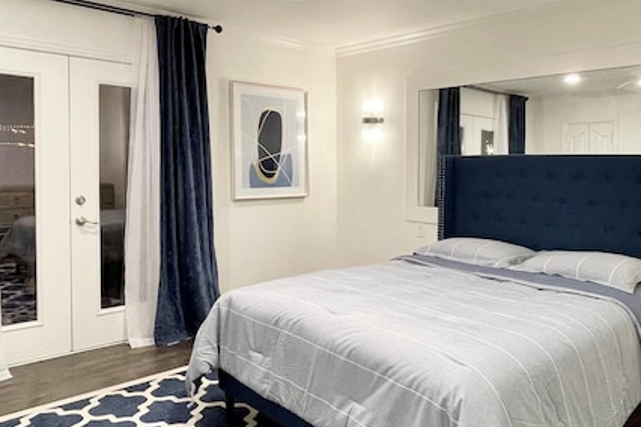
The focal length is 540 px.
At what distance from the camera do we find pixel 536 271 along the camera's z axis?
346cm

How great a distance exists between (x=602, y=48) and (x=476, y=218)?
1529mm

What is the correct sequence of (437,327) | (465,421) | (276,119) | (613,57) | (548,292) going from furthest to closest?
(276,119)
(613,57)
(548,292)
(437,327)
(465,421)

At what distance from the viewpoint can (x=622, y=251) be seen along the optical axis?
3.44 meters

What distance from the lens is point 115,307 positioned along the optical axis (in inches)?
167

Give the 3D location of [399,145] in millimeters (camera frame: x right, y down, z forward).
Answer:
(724, -628, 4923)

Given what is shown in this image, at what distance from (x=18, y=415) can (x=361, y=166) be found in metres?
3.38

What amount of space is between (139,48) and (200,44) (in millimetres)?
482

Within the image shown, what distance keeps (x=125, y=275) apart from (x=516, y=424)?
318cm

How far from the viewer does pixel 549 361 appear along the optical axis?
209cm

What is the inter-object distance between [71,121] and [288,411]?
8.59 ft

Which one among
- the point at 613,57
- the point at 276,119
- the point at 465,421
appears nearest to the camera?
the point at 465,421

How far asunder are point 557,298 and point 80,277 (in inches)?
127

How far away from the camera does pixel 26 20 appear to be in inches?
143

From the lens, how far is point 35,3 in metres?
3.66

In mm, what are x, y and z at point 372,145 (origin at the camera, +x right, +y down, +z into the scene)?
(498, -656, 5153)

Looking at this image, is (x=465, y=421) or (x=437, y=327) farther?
(x=437, y=327)

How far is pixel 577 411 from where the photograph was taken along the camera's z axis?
7.05ft

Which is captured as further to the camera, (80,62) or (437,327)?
(80,62)

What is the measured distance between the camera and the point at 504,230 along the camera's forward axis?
4.12 m

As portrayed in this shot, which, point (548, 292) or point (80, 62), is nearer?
point (548, 292)

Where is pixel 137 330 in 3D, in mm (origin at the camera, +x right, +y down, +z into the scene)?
(-1381, 878, 4220)

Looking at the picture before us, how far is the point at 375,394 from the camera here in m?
2.11
